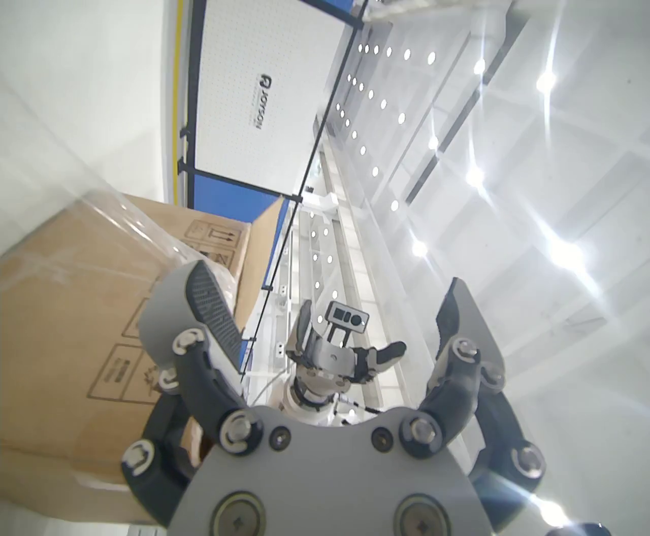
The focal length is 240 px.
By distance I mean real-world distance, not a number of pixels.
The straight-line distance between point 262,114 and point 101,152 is two hundred nine centimetres.
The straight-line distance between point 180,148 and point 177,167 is seventeen centimetres.
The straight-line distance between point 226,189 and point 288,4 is one hundred forty-nine centimetres.
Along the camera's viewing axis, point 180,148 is two hundred five centimetres out.
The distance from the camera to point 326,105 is one hundred ninety-seven centimetres.
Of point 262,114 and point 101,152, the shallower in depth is point 101,152.
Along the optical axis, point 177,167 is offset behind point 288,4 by sixty-two centimetres.
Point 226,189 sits two hundred thirty-four centimetres from the camera.
